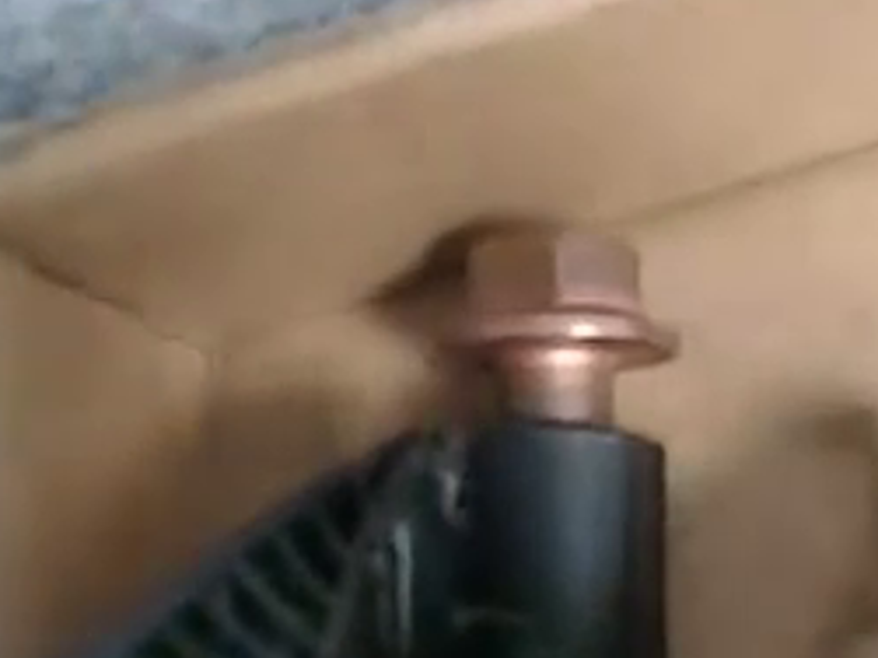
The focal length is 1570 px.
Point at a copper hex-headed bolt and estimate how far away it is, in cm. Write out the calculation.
Pixel: (554, 292)
Edge pixels: (465, 313), (677, 336)
Apparent size = sqrt((677 - 465)^2 + (336 - 313)^2) = 213 px
Real size ≈ 1.7 cm
Distance = focal length * real size / apparent size = 1570 * 1.7 / 213 = 12.5 cm
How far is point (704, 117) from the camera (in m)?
0.126
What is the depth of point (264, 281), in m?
0.131
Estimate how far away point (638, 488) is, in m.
0.121
